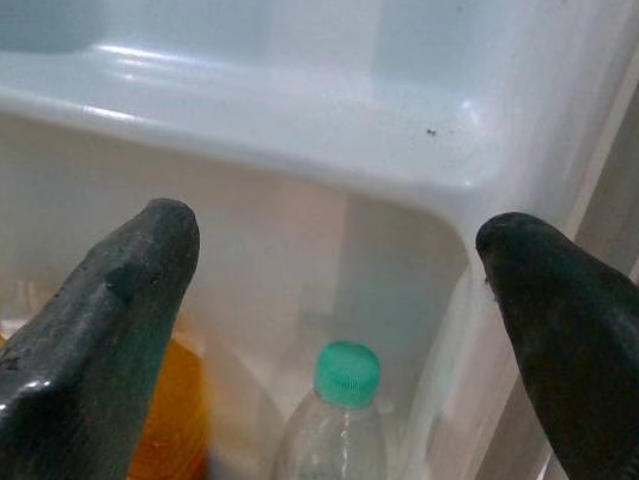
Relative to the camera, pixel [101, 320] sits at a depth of 2.4 in.
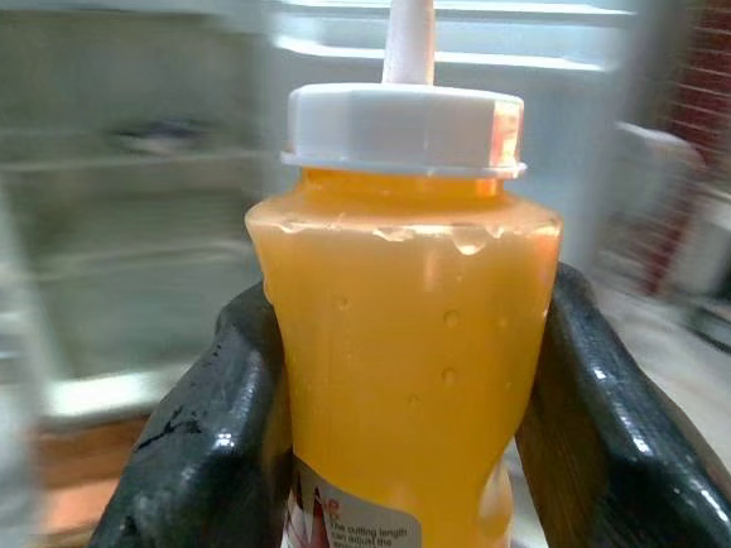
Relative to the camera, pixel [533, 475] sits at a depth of 3.1 in.
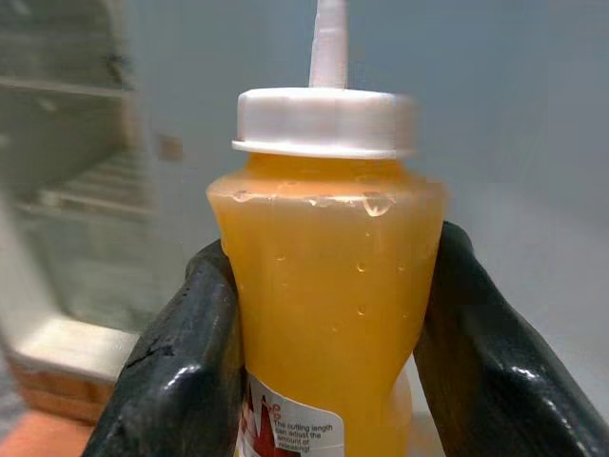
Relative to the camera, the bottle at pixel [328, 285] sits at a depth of 2.5 in.
